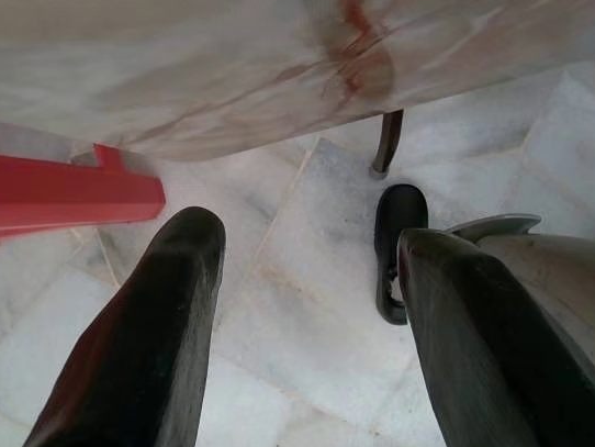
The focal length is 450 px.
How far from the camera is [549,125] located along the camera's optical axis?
24.17 inches

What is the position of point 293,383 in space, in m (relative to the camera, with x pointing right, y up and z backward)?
(-0.006, -0.241, -0.679)

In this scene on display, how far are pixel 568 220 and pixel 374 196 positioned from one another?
0.872 feet

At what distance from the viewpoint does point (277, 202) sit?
2.144 ft

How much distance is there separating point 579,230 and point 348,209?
317mm

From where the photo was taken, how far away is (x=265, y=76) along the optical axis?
8.03 inches

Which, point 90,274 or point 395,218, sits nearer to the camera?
point 395,218

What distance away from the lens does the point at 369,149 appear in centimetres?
63.4

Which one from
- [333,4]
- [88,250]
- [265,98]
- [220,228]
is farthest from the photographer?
[88,250]

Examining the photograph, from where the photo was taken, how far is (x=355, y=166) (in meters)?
0.638

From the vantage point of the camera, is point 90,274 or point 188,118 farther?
point 90,274

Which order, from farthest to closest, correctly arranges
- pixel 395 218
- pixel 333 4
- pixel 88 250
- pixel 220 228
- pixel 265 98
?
pixel 88 250 > pixel 395 218 > pixel 265 98 > pixel 333 4 > pixel 220 228

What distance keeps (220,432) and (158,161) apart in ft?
1.408

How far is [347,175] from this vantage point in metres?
0.641

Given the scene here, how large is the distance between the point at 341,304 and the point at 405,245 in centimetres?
56.8

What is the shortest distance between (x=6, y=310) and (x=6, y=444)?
235 mm

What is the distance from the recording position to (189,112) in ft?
0.784

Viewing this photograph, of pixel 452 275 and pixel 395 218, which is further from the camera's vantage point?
pixel 395 218

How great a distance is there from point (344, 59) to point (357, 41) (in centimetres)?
2.0

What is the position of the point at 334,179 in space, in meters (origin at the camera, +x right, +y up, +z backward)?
(0.052, 0.064, -0.643)

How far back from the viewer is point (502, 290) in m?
0.070

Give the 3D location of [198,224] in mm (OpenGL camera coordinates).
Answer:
(-21, 0, -95)

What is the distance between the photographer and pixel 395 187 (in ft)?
2.065
